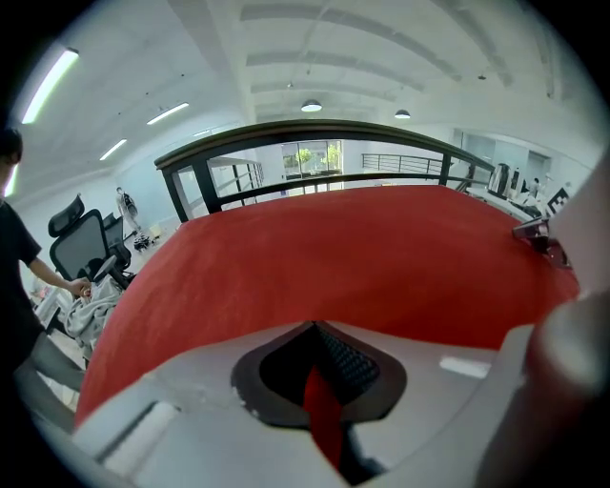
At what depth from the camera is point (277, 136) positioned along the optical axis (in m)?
0.43

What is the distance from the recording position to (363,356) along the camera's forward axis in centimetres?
6.5

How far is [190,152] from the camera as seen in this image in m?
0.37

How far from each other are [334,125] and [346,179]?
23.9 cm

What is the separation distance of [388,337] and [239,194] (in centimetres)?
62.8

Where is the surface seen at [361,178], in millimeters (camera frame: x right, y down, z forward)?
(247, -338, 629)

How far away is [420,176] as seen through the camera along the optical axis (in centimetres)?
71.0

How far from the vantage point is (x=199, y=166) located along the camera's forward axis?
41.3 centimetres

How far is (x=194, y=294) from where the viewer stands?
15.8cm

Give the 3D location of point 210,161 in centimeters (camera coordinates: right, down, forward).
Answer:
(-38.4, -33.9, 44.1)

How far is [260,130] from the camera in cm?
40.1

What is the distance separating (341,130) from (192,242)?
2.057 ft

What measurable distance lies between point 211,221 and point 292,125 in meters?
0.43

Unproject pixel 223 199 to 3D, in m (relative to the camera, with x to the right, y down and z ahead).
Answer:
(-0.350, -0.201, 0.517)

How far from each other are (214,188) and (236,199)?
9.8 cm

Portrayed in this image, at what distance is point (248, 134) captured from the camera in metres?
0.40

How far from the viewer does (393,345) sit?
0.209 feet
